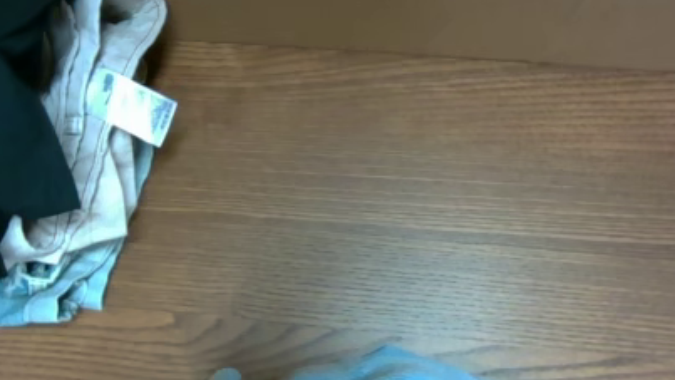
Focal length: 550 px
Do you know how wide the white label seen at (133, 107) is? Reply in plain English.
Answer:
The real-world width of the white label seen at (133, 107) is close to 3.7 cm.
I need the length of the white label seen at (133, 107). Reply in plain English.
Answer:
The span of the white label seen at (133, 107) along its longest direction is 6.6 cm.
